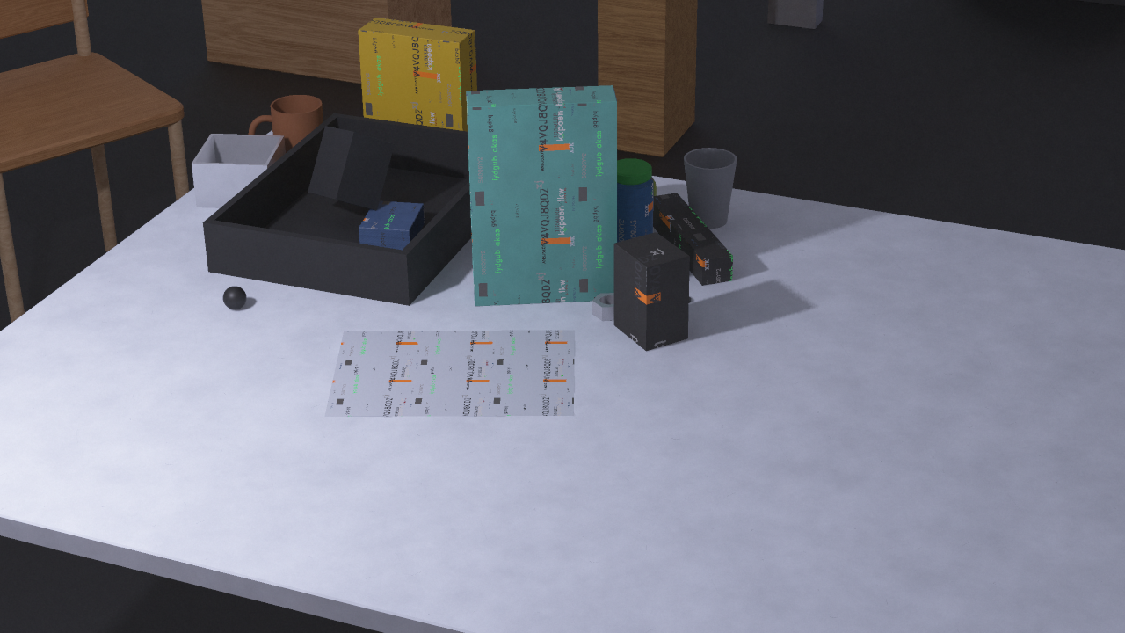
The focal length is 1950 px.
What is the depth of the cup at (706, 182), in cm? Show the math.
Physical size ≈ 10.6 cm
Edge pixels: (700, 219), (712, 148)
Apparent size = √((712 − 700)² + (219 − 148)²) = 72 px
Distance from the camera = focal length × physical size / apparent size = 1950 × 10.6 / 72 = 287.1 cm
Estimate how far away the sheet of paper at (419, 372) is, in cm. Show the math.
Physical size ≈ 29.6 cm
Edge pixels: (334, 373), (573, 372)
Apparent size = √((573 − 334)² + (373 − 372)²) = 239 px
Distance from the camera = focal length × physical size / apparent size = 1950 × 29.6 / 239 = 241.5 cm
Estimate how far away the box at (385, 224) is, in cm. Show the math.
Physical size ≈ 8.4 cm
Edge pixels: (361, 223), (422, 227)
Apparent size = √((422 − 361)² + (227 − 223)²) = 61 px
Distance from the camera = focal length × physical size / apparent size = 1950 × 8.4 / 61 = 268.5 cm
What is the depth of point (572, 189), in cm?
249.8
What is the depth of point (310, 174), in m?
2.89
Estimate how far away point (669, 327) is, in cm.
246.2
